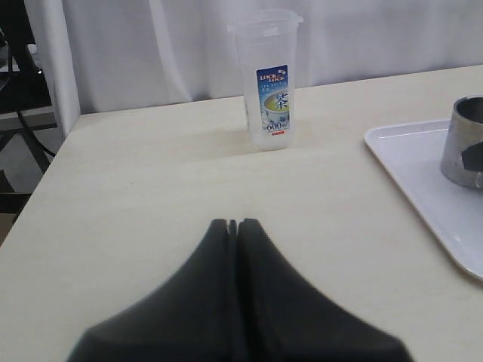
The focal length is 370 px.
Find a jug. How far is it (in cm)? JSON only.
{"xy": [269, 84], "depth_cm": 45.4}
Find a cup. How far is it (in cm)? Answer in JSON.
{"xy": [464, 144], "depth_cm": 39.1}
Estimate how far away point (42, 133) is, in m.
0.774
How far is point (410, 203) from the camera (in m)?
0.395
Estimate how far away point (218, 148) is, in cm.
53.0
